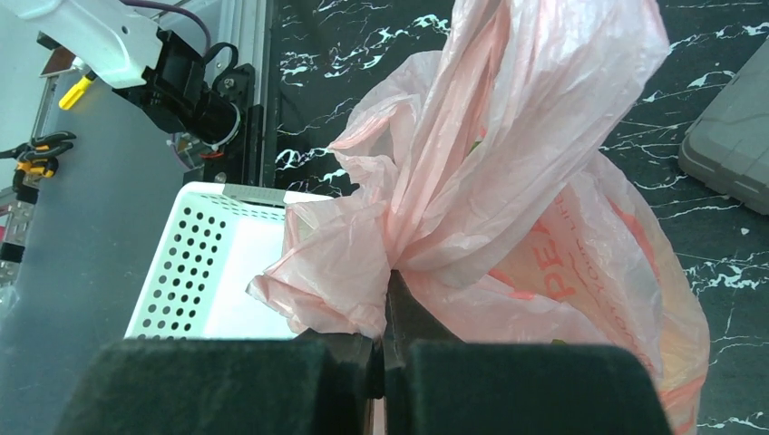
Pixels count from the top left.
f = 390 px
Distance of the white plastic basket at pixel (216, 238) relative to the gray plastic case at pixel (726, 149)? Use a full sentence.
The vector from the gray plastic case at pixel (726, 149) to the white plastic basket at pixel (216, 238) has a length of 46.5 centimetres.
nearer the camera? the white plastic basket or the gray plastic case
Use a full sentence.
Between the gray plastic case and the white plastic basket, the nearer to the camera turns out to be the gray plastic case.
